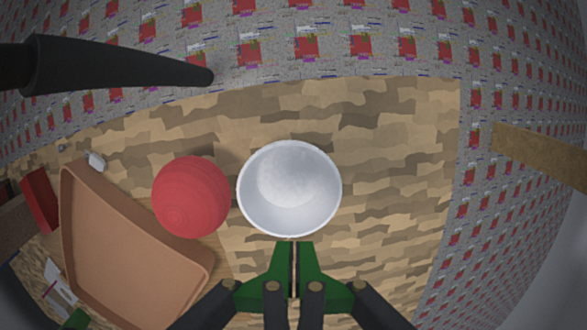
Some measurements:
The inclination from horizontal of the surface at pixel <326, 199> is 71°.
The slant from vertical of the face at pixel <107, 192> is 0°.
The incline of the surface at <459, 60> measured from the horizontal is 0°.
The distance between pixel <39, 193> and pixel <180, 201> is 28.5 centimeters.
